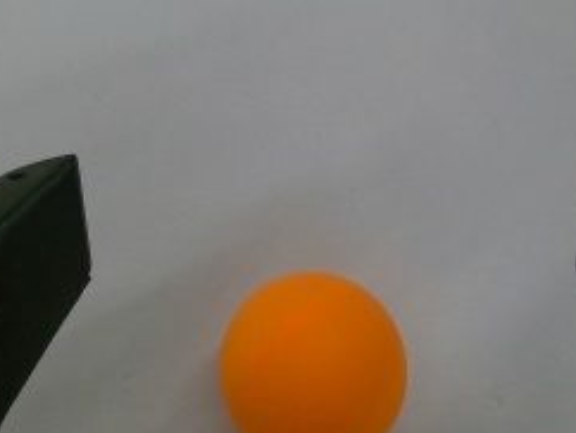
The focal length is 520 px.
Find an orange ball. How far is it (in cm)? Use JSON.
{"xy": [315, 360], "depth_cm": 10.0}
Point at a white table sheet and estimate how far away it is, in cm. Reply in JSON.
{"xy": [310, 39], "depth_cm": 18.7}
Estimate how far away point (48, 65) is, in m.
0.169
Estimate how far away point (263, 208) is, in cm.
15.3
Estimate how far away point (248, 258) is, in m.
0.146
